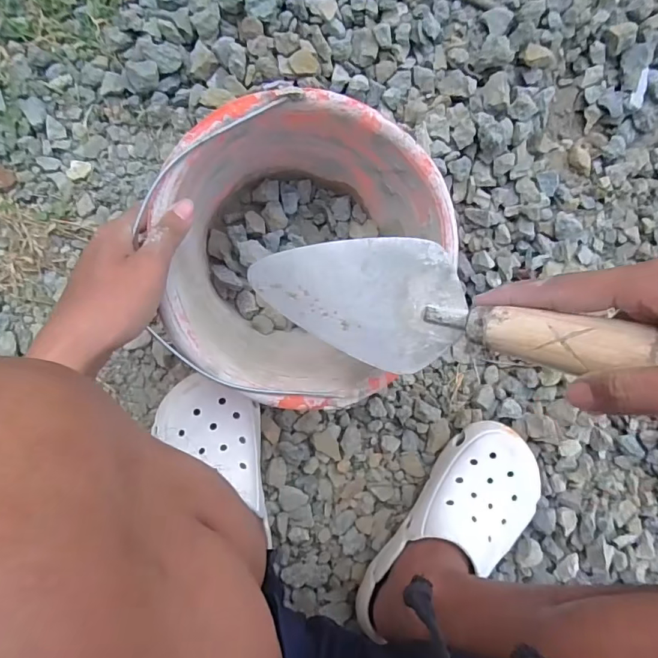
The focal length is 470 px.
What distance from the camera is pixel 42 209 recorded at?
0.50 metres

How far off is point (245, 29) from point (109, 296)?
347 mm

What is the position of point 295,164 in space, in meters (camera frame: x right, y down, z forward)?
(-0.033, -0.161, 0.455)

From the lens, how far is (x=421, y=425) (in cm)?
55.5

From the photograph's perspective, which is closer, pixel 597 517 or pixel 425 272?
pixel 425 272

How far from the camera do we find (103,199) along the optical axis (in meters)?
0.50

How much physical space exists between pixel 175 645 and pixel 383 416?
1.522ft

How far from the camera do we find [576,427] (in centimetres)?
52.2

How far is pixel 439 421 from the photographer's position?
0.55 metres

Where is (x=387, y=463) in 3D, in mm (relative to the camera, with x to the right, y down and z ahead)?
(70, 161, 558)

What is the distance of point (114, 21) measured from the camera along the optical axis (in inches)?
19.89

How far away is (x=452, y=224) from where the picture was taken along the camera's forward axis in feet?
1.28

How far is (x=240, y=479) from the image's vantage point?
45.6 centimetres

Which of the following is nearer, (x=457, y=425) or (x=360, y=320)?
(x=360, y=320)

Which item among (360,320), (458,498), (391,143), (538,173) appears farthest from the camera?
(538,173)

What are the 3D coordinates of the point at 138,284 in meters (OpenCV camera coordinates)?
(-0.122, -0.028, 0.299)

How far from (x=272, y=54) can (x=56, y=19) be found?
0.788 feet

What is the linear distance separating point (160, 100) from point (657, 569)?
75.8 cm

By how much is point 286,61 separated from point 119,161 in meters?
0.21

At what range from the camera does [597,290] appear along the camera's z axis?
215mm

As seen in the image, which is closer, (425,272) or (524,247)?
(425,272)

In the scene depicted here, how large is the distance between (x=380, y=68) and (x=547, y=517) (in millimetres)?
529

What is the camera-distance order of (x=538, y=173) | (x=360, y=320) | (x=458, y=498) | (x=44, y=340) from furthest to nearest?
(x=538, y=173) > (x=458, y=498) > (x=360, y=320) > (x=44, y=340)
